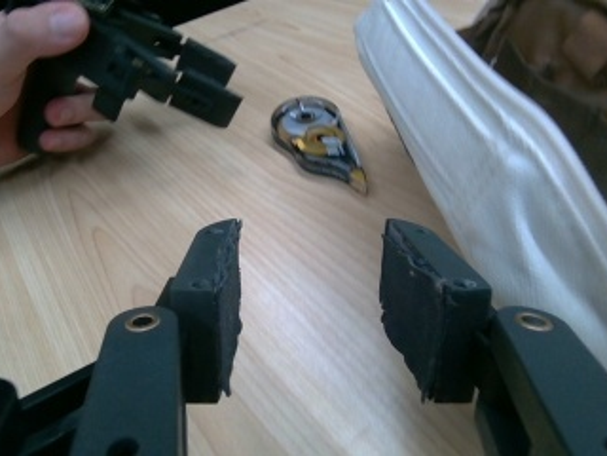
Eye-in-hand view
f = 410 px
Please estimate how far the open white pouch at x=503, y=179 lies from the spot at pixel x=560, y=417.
62 millimetres
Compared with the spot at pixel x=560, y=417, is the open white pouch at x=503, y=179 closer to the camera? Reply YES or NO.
NO
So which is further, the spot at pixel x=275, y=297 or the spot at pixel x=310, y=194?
the spot at pixel x=310, y=194
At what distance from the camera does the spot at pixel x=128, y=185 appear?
270 millimetres
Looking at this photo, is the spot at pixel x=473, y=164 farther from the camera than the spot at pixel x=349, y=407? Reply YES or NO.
NO
